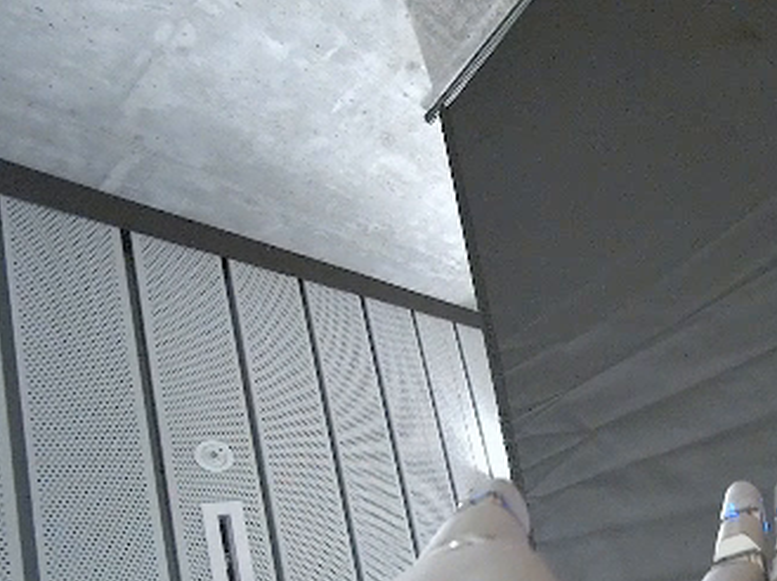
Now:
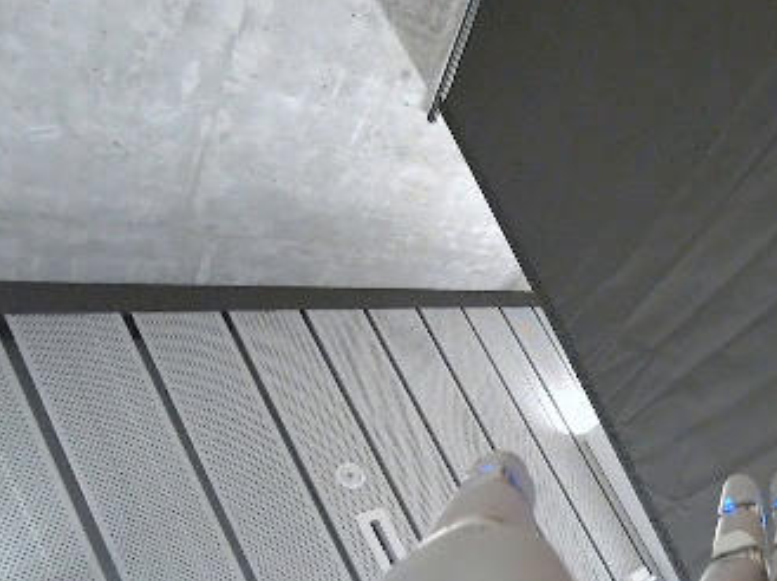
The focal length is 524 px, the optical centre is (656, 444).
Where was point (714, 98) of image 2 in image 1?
[714, 206]
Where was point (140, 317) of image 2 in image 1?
[9, 203]
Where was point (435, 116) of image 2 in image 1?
[433, 118]
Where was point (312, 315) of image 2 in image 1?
[235, 267]
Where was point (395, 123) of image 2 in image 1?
[388, 109]
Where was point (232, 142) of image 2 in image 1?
[191, 61]
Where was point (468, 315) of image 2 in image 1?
[417, 319]
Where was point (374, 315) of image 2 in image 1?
[309, 288]
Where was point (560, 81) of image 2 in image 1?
[568, 133]
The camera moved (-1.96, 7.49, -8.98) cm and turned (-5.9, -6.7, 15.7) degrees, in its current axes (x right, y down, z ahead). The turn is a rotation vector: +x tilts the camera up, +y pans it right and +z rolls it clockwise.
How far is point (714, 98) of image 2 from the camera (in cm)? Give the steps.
Match in image 1: (714, 206)
Lens distortion: small, but non-square pixels can throw off triangulation
Depth ≈ 88.0 cm
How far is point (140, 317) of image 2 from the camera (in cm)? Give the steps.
Match in image 1: (9, 203)
Lens distortion: small, but non-square pixels can throw off triangulation
Depth ≈ 129.5 cm
